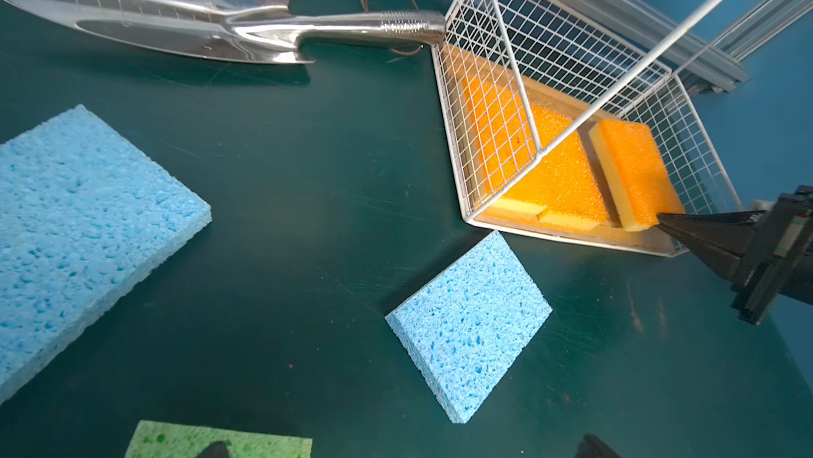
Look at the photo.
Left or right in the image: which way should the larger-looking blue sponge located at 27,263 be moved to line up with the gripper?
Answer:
right
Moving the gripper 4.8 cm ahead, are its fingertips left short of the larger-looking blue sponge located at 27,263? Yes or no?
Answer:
yes
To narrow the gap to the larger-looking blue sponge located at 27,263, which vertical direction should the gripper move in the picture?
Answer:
up
